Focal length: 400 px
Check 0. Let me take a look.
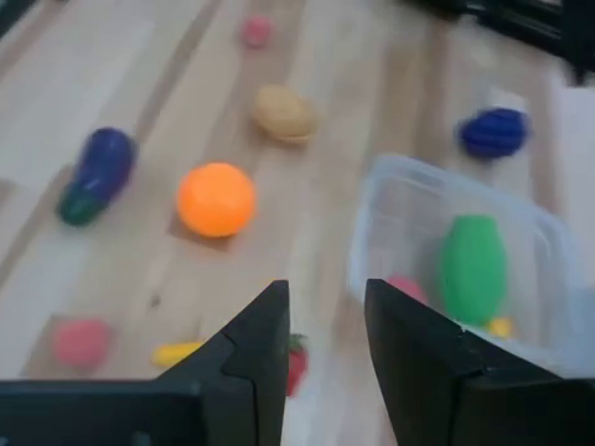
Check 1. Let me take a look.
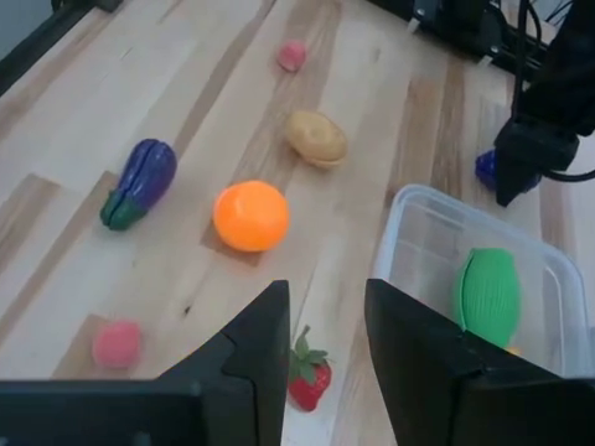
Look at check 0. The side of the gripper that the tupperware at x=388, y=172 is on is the right.
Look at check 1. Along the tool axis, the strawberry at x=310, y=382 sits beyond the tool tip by 10.4 cm.
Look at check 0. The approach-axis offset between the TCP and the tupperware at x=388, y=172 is 20.7 cm.
